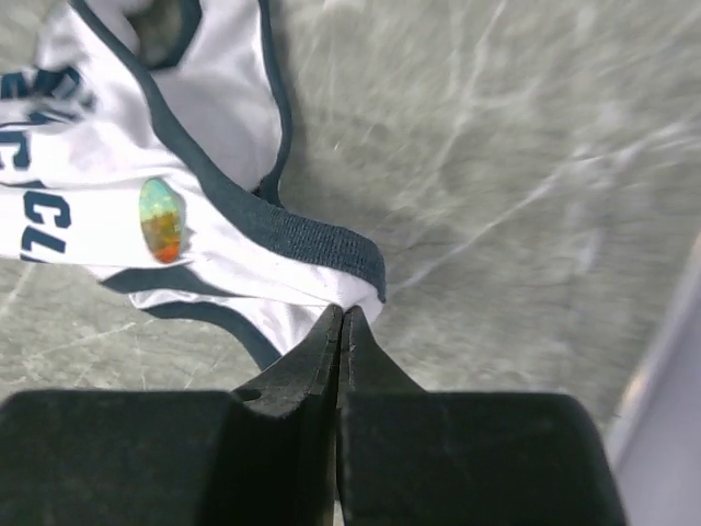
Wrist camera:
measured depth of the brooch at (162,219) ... 23.9 cm
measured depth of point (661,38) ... 24.1 cm
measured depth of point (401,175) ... 27.1 cm
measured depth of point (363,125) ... 26.6 cm
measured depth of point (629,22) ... 24.1 cm
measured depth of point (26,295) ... 31.1 cm
